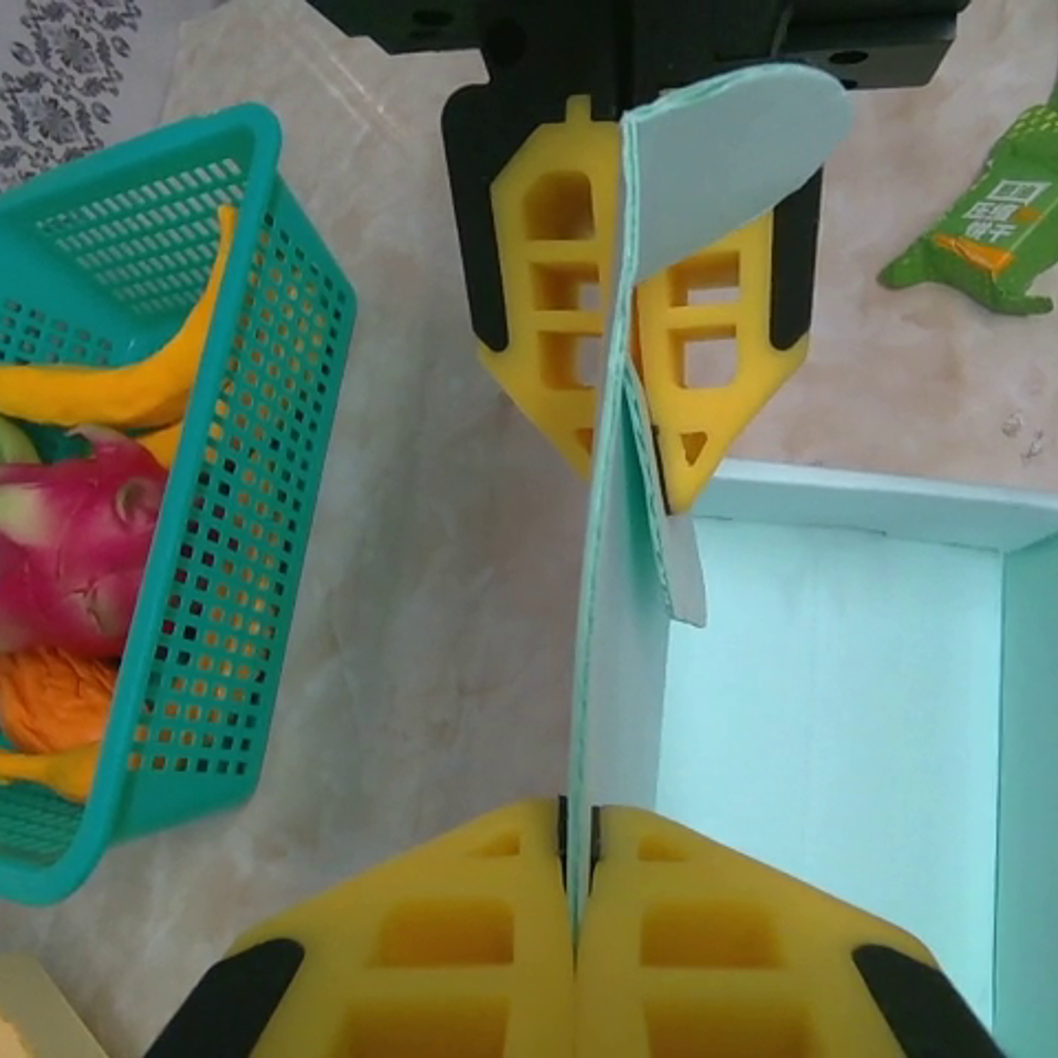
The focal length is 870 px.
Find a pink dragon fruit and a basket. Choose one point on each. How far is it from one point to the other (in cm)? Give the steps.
Pink dragon fruit: pixel (69, 523), depth ≈ 38.2 cm
Basket: pixel (84, 265), depth ≈ 51.9 cm
Offset across the image ≈ 17.3 cm
Depth offset = 51.9 - 38.2 = 13.7 cm
Straight-line distance = √(offset across the image² + depth offset²) = √(17.3² + 13.7²) = 22.1 cm
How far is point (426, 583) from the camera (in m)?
0.402
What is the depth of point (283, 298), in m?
0.408
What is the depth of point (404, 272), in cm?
47.1
